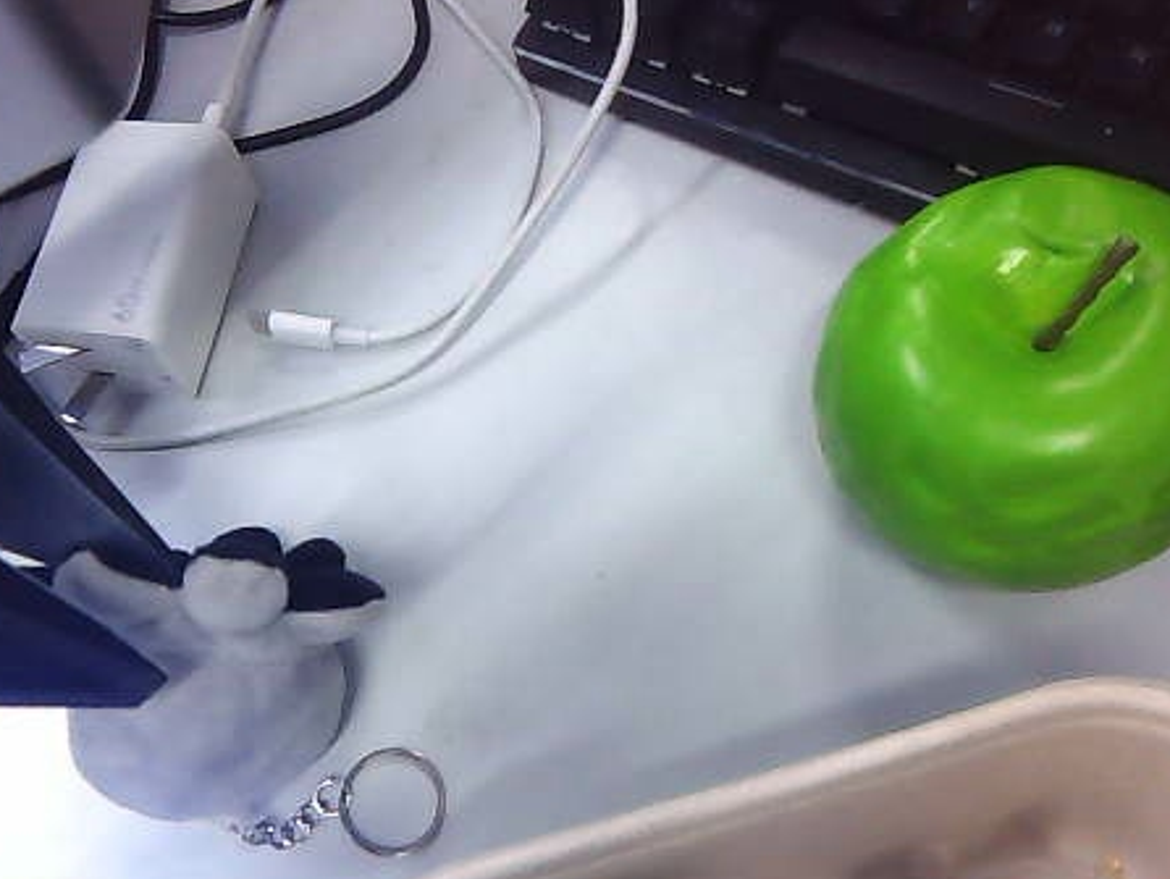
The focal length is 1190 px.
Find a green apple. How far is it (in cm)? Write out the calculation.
Location: (1037, 397)
Edges: (1038, 169), (1038, 586)
Apparent size = 586 - 169 = 417 px
Real size ≈ 7.8 cm
Depth = focal length × real size / apparent size = 1190 × 7.8 / 417 = 22.3 cm
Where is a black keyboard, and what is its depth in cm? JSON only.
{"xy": [874, 77], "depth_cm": 27.8}
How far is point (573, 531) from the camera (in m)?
0.294
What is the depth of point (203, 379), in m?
0.336
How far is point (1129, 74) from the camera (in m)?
0.260
